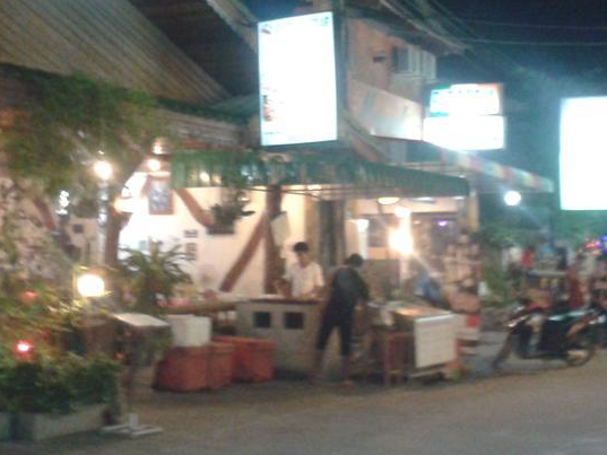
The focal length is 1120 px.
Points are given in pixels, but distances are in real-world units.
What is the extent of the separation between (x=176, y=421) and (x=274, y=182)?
13.6 feet

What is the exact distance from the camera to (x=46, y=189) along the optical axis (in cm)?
1169

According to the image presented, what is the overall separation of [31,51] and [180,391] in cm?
459

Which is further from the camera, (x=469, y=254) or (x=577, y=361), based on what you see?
(x=469, y=254)

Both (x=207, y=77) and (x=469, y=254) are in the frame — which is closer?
(x=207, y=77)

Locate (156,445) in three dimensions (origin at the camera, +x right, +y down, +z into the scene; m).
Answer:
(-1.40, 2.08, 10.67)

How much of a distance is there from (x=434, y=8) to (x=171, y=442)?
1744cm

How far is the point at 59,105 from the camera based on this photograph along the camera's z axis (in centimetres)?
1205

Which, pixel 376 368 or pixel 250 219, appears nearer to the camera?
pixel 376 368

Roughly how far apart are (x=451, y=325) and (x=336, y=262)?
402cm

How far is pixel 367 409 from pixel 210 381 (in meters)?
2.37

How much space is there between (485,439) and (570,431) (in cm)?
96

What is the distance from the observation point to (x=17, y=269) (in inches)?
442

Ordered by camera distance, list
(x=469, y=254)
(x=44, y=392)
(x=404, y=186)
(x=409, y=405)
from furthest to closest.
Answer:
(x=469, y=254) → (x=404, y=186) → (x=409, y=405) → (x=44, y=392)

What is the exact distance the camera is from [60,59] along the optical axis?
1369cm

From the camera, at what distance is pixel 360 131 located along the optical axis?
1878 cm

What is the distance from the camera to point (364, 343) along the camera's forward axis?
15.2 m

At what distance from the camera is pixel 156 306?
13.2m

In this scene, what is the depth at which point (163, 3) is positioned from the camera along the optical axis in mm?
15588

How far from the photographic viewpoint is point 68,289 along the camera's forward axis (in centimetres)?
1170

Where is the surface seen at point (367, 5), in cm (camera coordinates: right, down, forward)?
(128, -444, 2222)

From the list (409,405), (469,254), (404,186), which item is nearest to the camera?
(409,405)

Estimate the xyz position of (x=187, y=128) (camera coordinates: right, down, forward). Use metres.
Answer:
(-1.60, -1.36, 15.24)
